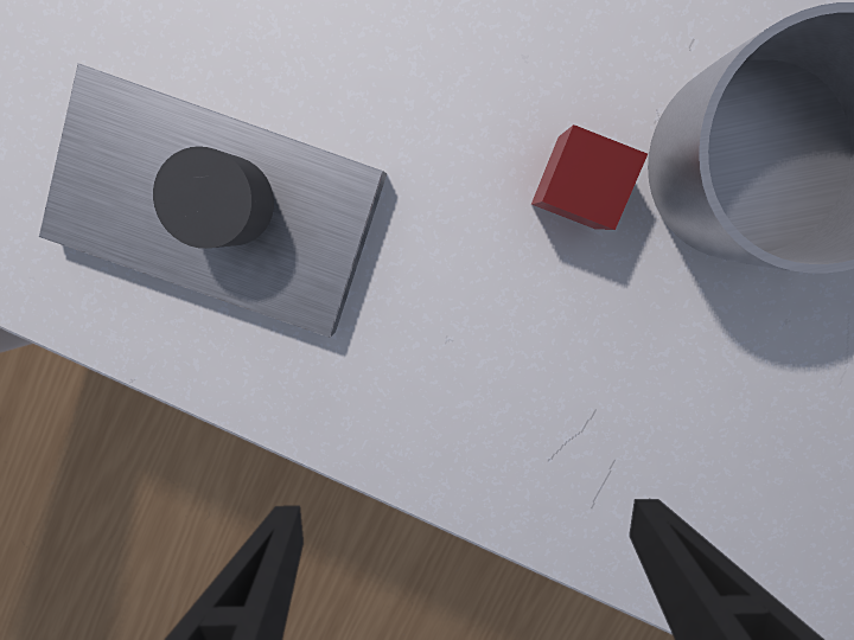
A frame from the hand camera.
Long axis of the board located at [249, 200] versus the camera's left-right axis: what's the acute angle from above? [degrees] 19°
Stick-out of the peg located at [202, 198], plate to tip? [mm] 24 mm
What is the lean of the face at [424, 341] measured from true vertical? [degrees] 90°
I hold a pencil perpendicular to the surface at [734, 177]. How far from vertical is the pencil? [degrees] 0°
